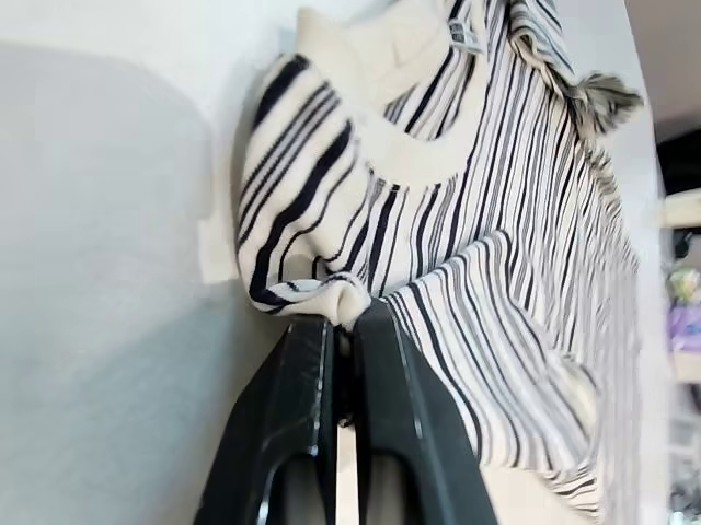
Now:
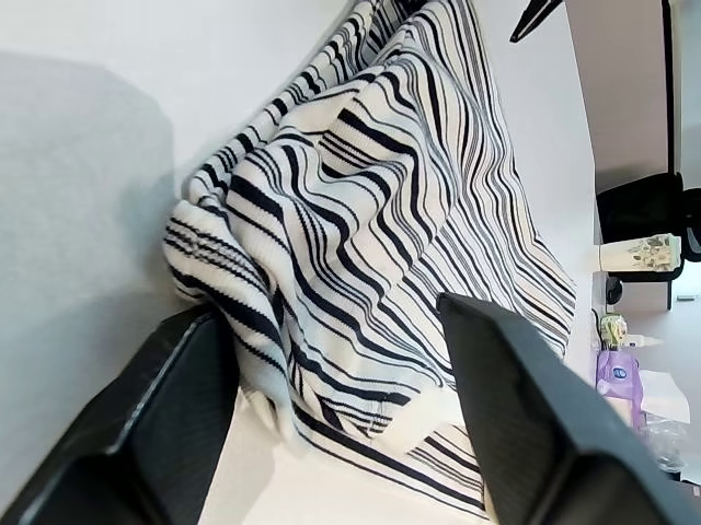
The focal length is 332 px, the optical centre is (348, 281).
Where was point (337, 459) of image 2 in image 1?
hidden
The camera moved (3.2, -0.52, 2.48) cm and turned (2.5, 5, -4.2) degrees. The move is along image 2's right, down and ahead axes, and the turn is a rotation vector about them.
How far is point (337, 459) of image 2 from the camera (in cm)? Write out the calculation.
Same point in image 1: hidden, so can't triangulate
Estimated depth: about 12.4 cm
